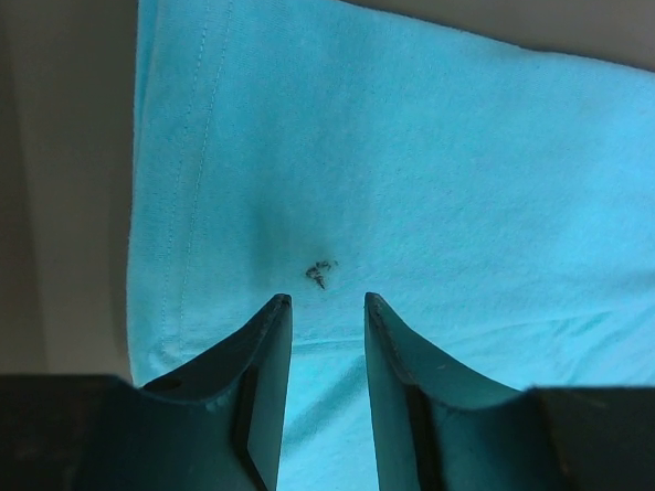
Question: What's the extra depth of pixel [298, 360] beyond pixel [428, 64]? I need it in mm. Tell me briefly.
Answer: 34 mm behind.

Question: How much distance separates the camera from pixel [342, 310]? I need it in mm. Tell me briefly.
Answer: 182 mm, roughly.

Question: Distance between pixel [113, 161] and pixel [518, 315] please
I need it in mm. Tell me briefly.
Answer: About 191 mm, straight-line.

Question: What's the depth of pixel [518, 315] in this frame? I need it in mm. Tell me briefly.
Answer: I'd estimate 214 mm.

Question: What's the depth to pixel [287, 77]? I need it in mm. Tell me briefly.
Answer: Its depth is about 138 mm.

Question: I want to know how far pixel [113, 161] is from the camera. I need it in mm. Tell me briefly.
Answer: It's about 132 mm away.

